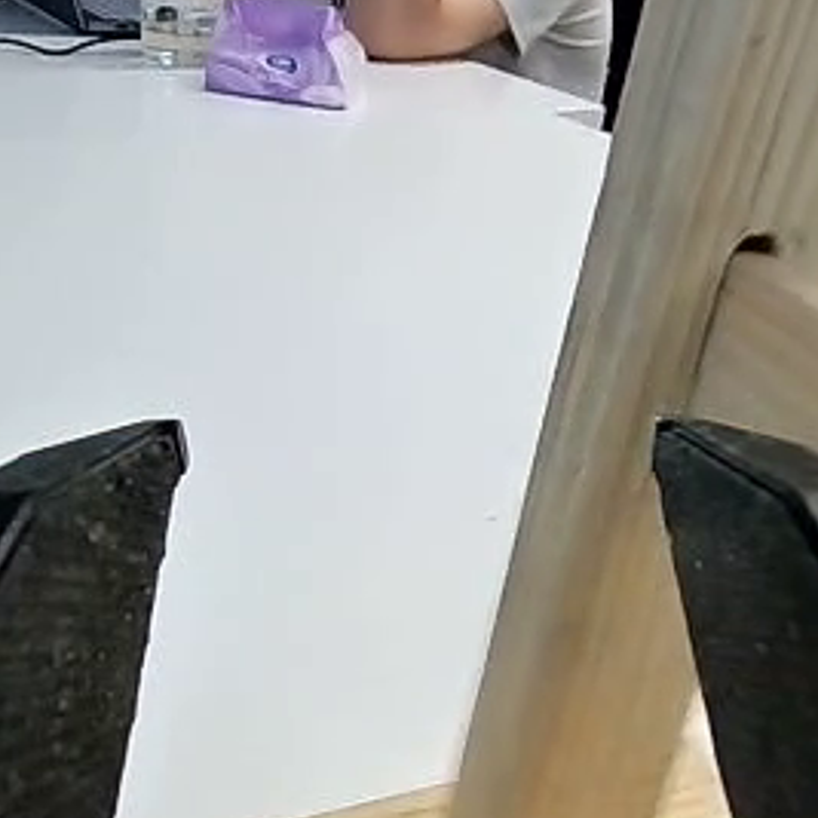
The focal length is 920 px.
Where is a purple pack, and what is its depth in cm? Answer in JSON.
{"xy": [283, 47], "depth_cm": 74.8}
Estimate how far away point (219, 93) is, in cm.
78.0
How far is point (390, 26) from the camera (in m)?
0.902
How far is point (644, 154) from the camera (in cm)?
11.9
